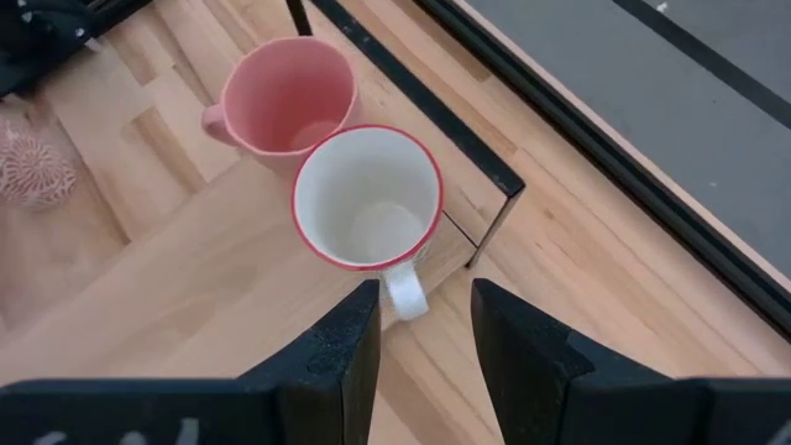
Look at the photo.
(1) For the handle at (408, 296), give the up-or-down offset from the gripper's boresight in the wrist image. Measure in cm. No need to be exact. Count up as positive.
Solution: -5
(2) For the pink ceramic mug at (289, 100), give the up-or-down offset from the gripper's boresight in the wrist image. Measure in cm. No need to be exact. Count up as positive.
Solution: 4
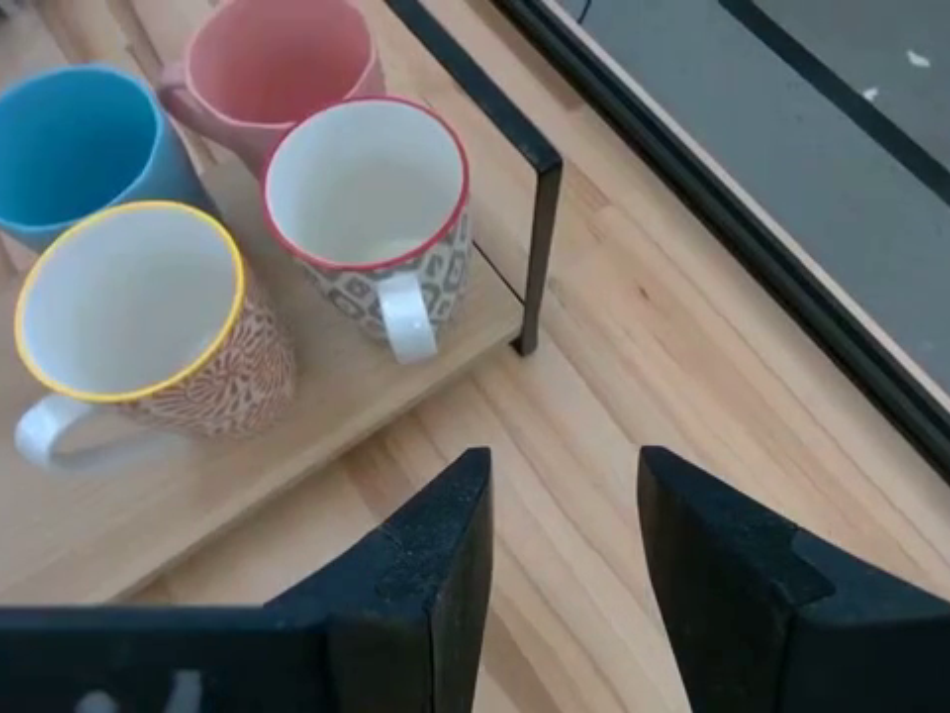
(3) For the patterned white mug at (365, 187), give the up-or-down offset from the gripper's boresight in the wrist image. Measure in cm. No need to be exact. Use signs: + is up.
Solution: 3
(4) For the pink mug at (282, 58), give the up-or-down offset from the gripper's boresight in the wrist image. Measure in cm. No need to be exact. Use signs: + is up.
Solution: 9
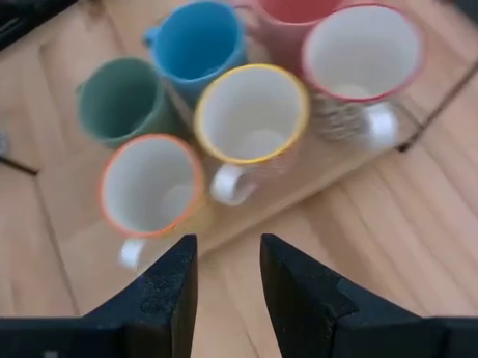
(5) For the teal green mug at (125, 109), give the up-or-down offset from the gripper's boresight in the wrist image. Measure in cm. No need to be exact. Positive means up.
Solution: 1
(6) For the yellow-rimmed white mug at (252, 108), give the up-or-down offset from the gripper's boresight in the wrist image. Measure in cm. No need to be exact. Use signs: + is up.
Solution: 2
